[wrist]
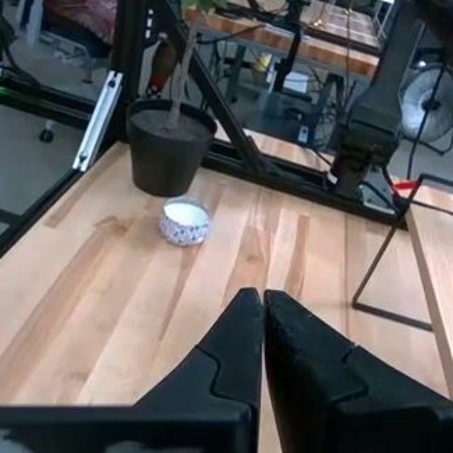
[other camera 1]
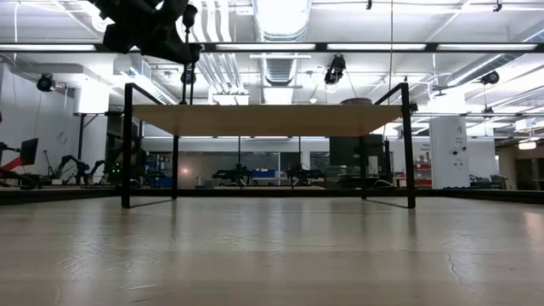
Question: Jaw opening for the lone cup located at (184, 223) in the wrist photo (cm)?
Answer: 5.9

